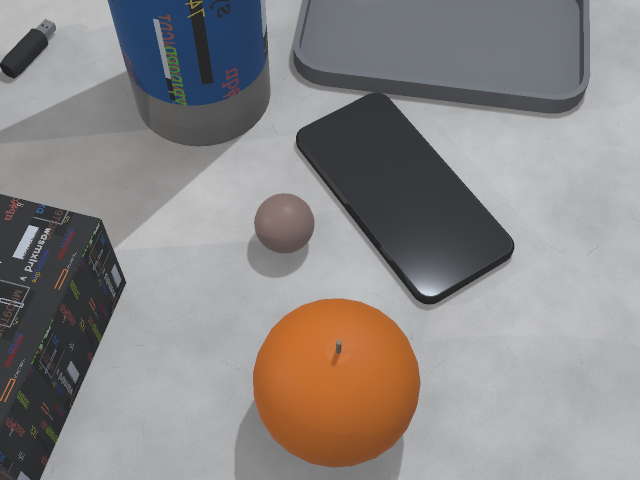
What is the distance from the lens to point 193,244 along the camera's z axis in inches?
19.94

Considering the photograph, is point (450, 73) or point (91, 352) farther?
point (450, 73)

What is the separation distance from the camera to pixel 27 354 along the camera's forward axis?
39.5cm

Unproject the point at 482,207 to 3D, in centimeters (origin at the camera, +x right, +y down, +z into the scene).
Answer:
(9.6, -1.9, 51.2)

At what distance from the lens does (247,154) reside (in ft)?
1.77

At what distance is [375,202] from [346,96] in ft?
0.29

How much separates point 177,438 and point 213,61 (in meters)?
0.20

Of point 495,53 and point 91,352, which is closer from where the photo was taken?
point 91,352

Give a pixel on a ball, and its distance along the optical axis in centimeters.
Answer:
(284, 223), 47.7 centimeters

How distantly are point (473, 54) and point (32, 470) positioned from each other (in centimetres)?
37.4

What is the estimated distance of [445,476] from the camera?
0.44 metres

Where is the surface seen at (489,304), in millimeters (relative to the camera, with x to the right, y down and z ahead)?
(96, 36, 488)

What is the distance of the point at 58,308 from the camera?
408mm

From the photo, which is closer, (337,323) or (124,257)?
(337,323)

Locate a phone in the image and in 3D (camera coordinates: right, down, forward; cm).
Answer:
(404, 197), at (5.0, -2.5, 51.5)

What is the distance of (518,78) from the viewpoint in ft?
1.87

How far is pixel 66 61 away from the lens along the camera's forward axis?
577 mm

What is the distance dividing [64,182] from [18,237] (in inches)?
4.22

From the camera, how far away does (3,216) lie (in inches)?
17.03
